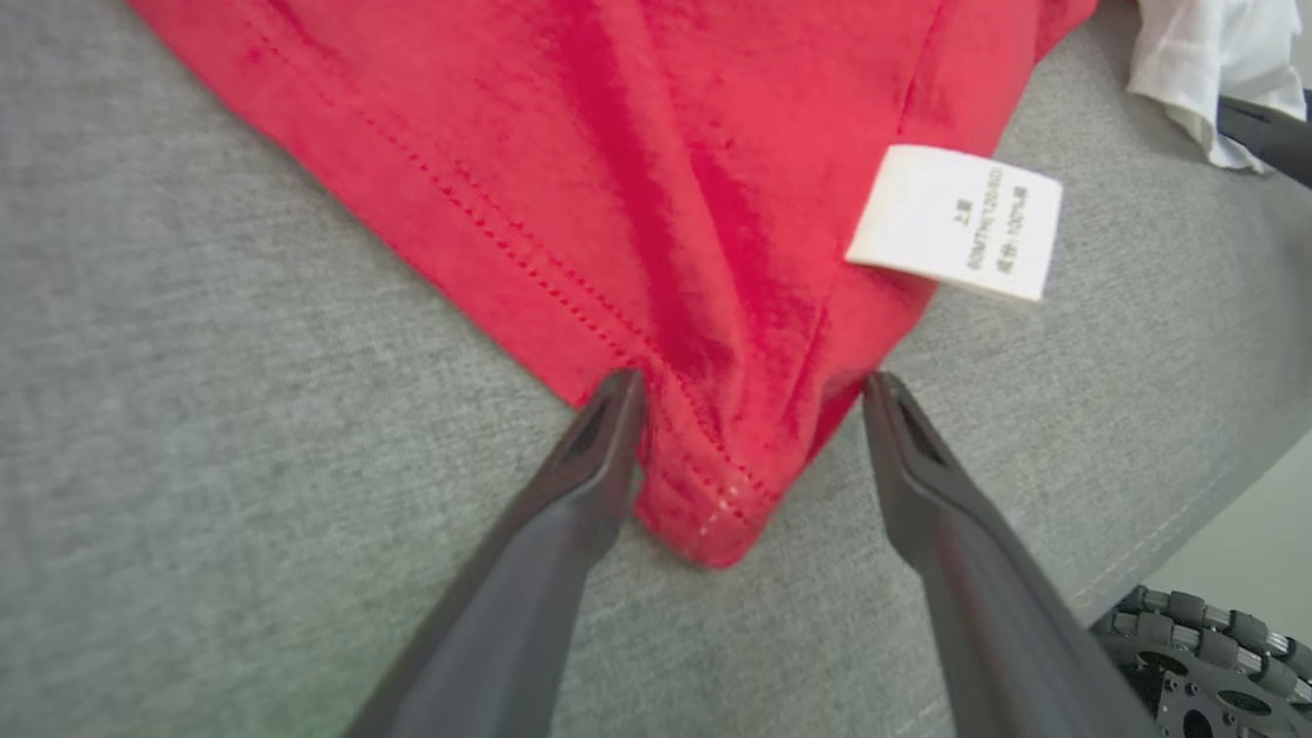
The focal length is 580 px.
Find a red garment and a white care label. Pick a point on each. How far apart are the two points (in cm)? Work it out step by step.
Red garment: pixel (640, 164), depth ≈ 9.7 cm
White care label: pixel (958, 222), depth ≈ 9.5 cm
Difference across the image ≈ 5.4 cm
Depth difference = 9.7 − 9.5 = 0.2 cm
Total distance = √(difference across the image² + depth difference²) = √(5.4² + 0.2²) = 5.4 cm
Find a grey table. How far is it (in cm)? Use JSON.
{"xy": [191, 424], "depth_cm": 7.0}
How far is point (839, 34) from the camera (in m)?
0.11
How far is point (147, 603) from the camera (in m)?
0.06
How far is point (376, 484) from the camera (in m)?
0.08
